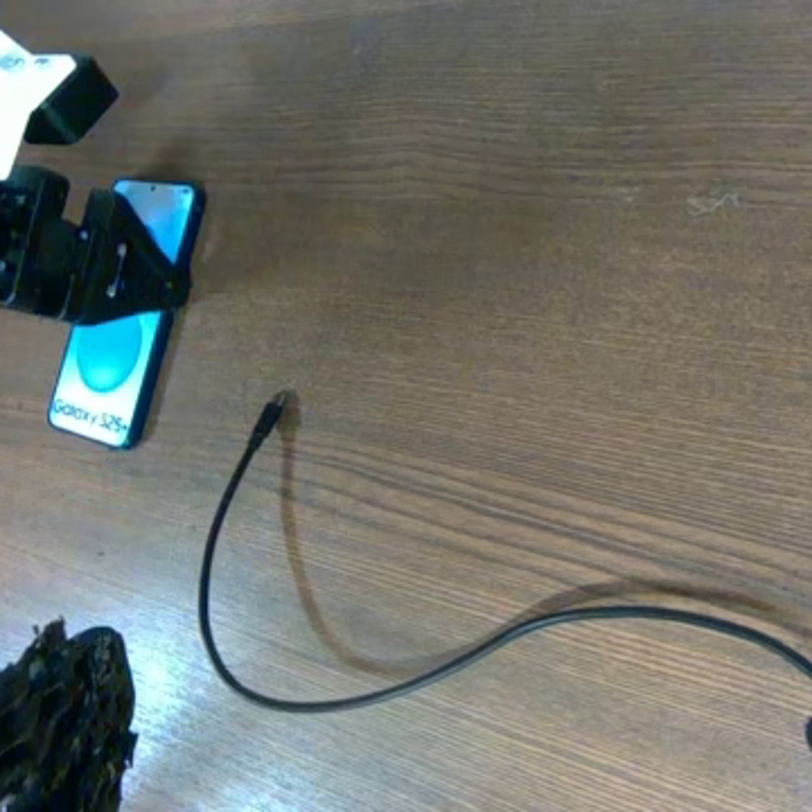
Tell me if the phone at (x=100, y=404) is further right than the fingers. nope
How far should I advance the hand so its fingertips are level with the phone at (x=100, y=404), in m? 0.315 m
